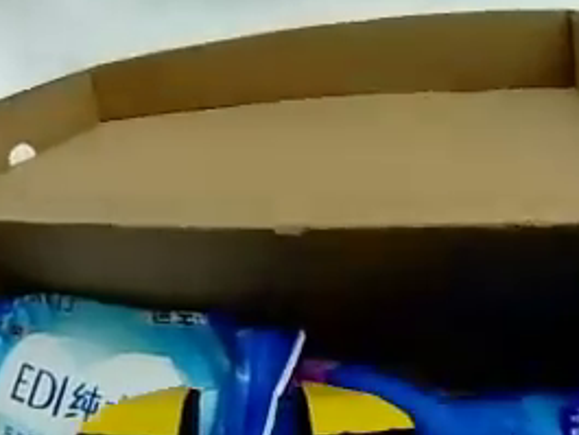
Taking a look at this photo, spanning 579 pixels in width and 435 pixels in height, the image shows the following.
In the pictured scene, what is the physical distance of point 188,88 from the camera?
0.863 ft

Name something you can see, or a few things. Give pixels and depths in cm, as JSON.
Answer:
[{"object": "blue wipes pack", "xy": [77, 392], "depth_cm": 15.5}]

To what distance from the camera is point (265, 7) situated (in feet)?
1.194

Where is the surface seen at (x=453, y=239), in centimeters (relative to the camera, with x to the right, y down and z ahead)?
(3.5, 0.5, 9.3)

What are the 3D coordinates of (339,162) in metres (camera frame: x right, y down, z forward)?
(0.016, -0.017, 0.143)

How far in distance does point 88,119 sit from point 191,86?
8.0 centimetres

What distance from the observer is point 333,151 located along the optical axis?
0.512ft

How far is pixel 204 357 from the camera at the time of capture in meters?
0.147

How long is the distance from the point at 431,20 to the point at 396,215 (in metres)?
0.152

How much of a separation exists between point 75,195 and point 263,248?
3.47 inches

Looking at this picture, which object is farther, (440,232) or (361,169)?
(361,169)

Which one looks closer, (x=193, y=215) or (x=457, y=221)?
(x=457, y=221)

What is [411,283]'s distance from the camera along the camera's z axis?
0.109 meters

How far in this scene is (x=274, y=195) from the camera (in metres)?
0.126

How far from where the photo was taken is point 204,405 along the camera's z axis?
0.136m

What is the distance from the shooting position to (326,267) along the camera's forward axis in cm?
11.3

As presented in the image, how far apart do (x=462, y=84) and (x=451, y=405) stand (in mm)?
166

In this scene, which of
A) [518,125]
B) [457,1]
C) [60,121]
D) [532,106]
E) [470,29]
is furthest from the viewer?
[457,1]
